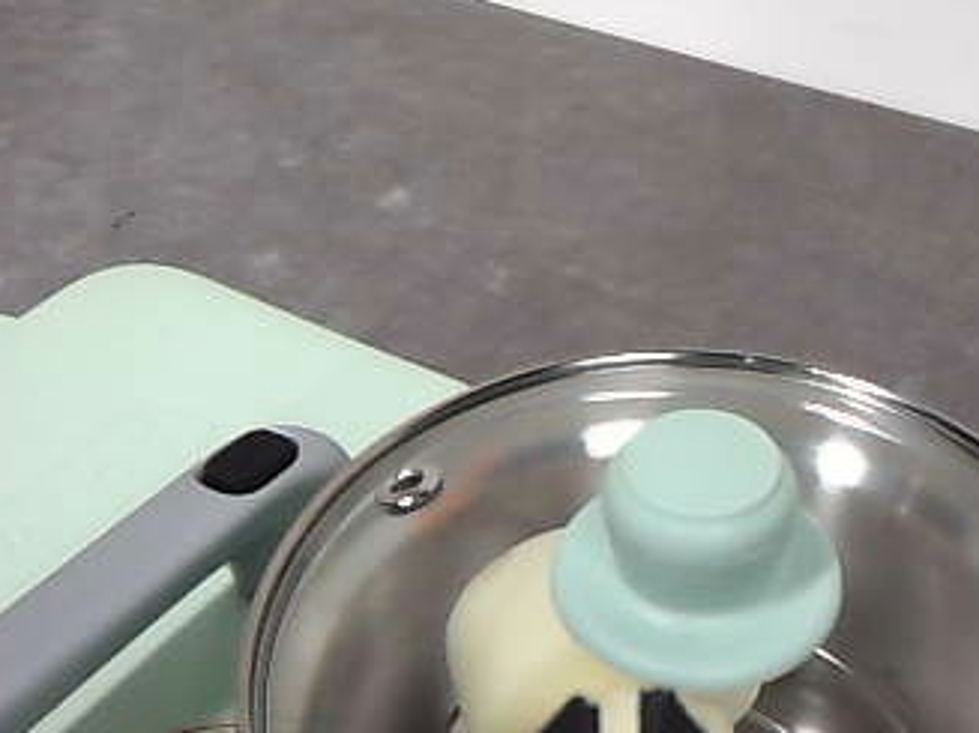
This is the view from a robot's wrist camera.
(1) With the gripper fingers opening to 9.3 centimetres, is the lid knob too wide to fit between them? Write 1 for yes and 0 for no.
Solution: 0
(2) Which way, right or left, should the lid knob be shifted to be centred horizontally in the image?
Solution: left
